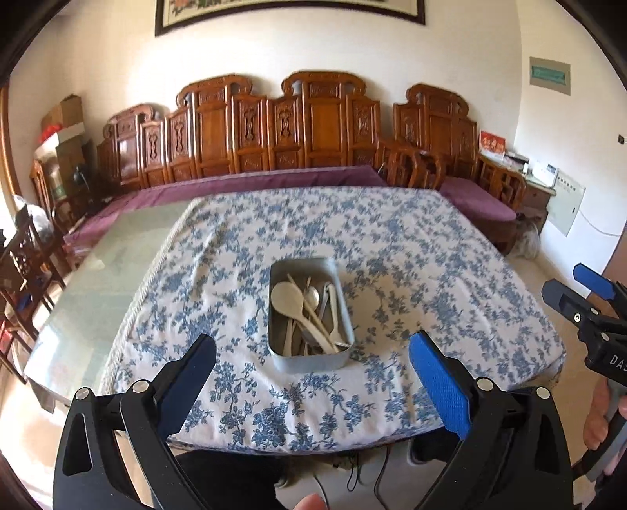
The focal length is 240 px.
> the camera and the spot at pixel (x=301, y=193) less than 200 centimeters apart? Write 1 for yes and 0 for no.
1
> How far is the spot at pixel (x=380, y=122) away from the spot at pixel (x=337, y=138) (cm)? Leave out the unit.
31.2
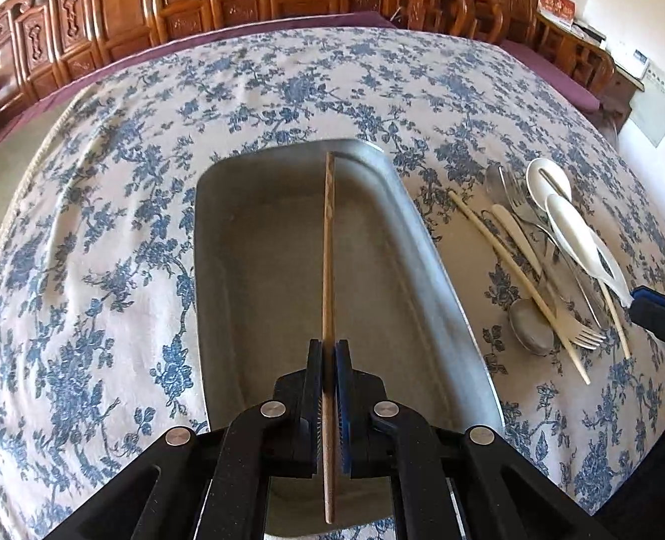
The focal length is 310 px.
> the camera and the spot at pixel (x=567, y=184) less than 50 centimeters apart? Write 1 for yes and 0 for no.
1
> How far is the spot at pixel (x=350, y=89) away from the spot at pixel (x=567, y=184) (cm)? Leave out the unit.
27.6
